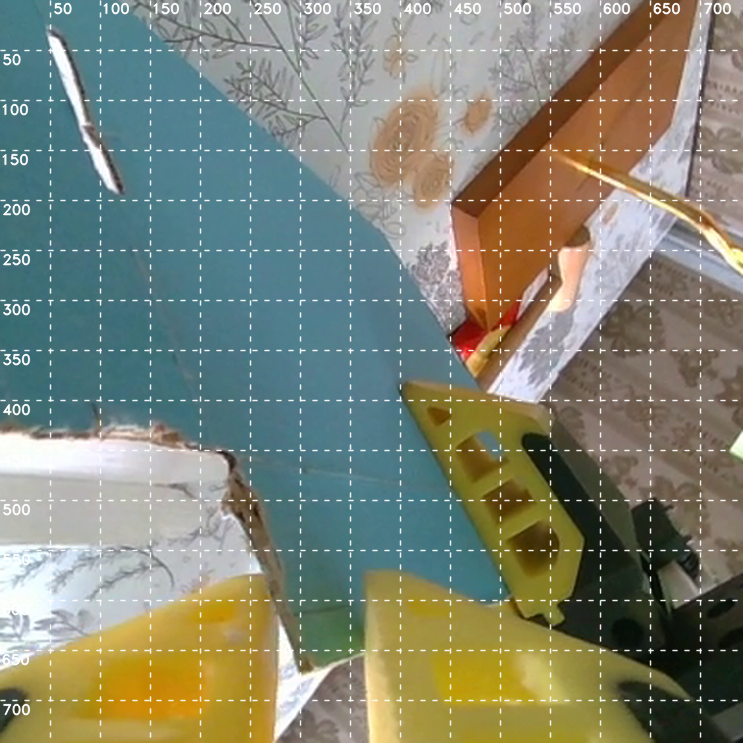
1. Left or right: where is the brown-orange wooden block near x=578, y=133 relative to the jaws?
right
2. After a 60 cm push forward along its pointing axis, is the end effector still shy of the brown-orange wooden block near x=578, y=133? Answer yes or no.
no
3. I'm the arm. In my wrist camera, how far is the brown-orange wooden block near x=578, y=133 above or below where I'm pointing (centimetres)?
up 0.3
